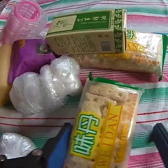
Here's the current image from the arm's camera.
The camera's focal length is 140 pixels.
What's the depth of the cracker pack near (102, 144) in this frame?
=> Roughly 95 millimeters from the viewpoint.
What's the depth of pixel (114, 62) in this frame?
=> Roughly 129 millimeters from the viewpoint.
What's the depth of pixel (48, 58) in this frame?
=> Roughly 132 millimeters from the viewpoint.
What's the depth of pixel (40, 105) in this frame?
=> Roughly 112 millimeters from the viewpoint.
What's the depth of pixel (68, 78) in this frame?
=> Roughly 107 millimeters from the viewpoint.
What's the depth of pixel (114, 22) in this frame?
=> Roughly 101 millimeters from the viewpoint.
